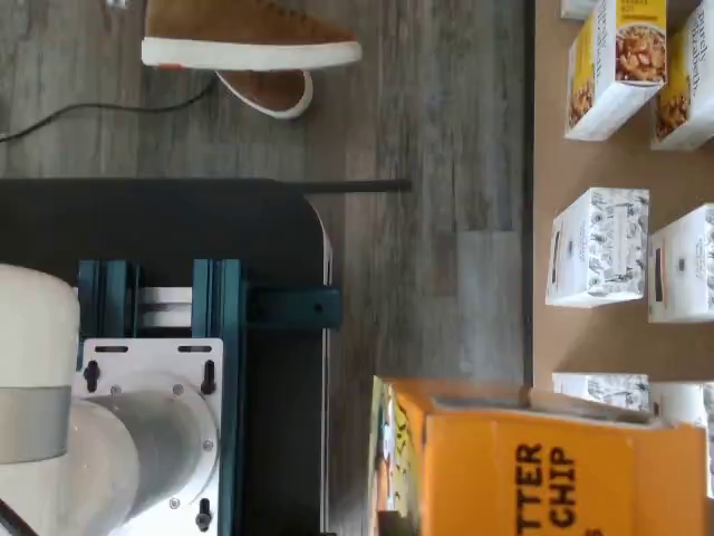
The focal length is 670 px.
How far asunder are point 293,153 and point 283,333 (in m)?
0.45

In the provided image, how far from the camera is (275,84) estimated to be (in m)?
1.00

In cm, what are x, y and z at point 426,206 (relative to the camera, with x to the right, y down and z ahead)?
(9.2, -11.4, 102.8)

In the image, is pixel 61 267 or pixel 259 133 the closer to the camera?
pixel 61 267

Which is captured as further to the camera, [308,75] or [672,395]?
[308,75]

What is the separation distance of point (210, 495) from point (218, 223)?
0.875ft

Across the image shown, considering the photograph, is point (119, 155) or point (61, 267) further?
point (119, 155)

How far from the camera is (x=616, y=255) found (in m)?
0.75

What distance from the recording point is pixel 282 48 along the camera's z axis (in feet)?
2.84

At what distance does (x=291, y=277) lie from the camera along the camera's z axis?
68.9cm

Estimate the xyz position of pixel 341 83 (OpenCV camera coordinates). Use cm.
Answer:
(-3.9, -30.9, 105.9)

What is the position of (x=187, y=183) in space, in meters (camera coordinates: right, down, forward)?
(-0.186, -0.101, 0.703)

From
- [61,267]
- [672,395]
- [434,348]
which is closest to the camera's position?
[61,267]

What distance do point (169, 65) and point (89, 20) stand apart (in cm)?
32.7

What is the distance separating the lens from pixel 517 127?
103.7 cm

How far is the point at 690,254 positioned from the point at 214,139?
2.288 ft

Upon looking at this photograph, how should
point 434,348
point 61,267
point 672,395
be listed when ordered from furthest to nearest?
point 434,348 > point 672,395 > point 61,267

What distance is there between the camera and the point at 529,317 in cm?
98.3

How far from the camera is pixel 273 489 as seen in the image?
2.180 ft

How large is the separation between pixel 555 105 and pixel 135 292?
2.077 feet

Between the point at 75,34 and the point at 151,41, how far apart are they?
12.46 inches

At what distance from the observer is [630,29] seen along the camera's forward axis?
760 millimetres

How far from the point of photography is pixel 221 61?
0.86 metres
